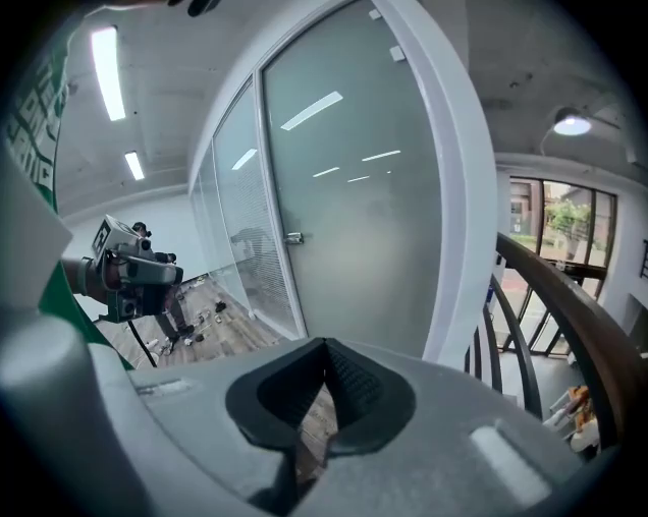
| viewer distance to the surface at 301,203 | 82 cm |
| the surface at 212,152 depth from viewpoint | 142 cm |
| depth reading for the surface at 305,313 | 115 cm |
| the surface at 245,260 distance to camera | 152 cm |
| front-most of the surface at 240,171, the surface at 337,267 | the surface at 337,267 |
